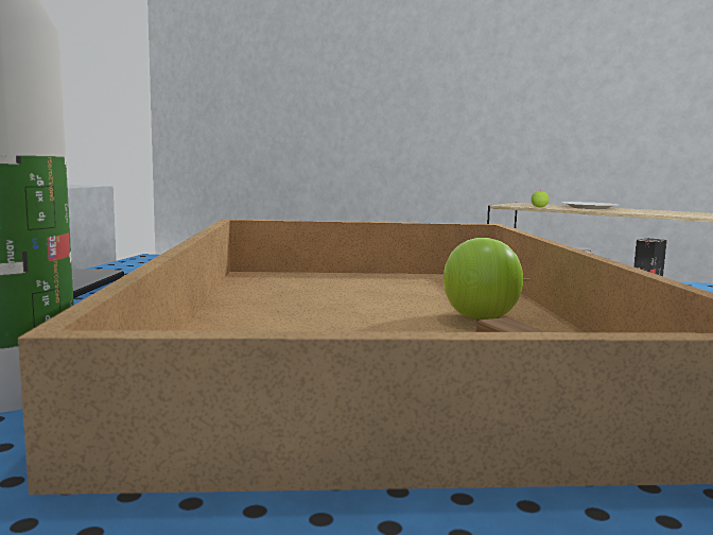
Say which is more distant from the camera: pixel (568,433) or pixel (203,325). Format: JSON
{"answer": "pixel (203,325)"}
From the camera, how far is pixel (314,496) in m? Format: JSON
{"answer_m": 0.291}
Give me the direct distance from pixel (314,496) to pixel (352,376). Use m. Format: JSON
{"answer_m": 0.060}
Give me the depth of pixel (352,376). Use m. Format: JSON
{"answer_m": 0.289}
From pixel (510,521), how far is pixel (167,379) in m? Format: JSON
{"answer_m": 0.167}
